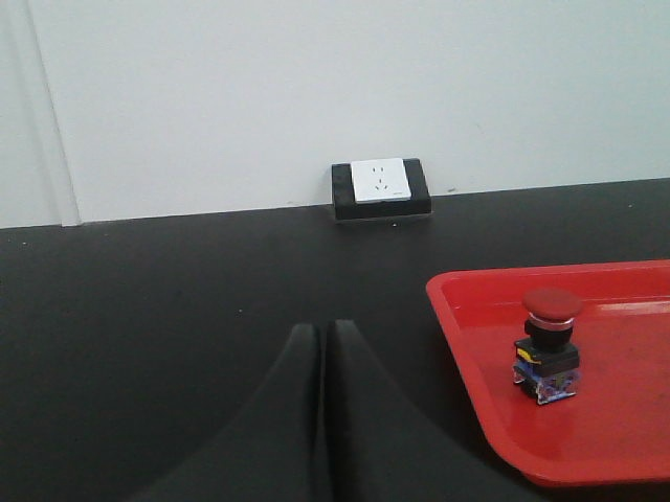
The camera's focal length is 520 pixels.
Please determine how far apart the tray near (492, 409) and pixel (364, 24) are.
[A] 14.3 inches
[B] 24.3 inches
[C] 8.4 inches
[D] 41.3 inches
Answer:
B
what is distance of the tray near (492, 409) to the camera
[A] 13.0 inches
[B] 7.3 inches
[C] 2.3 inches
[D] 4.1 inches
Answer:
A
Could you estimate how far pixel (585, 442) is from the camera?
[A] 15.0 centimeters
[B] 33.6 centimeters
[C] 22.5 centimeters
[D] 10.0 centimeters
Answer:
B
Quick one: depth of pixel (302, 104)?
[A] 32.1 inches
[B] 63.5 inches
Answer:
A
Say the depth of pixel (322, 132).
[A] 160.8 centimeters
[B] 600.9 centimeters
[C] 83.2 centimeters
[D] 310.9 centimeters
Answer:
C
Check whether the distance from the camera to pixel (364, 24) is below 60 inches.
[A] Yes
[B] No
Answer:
A
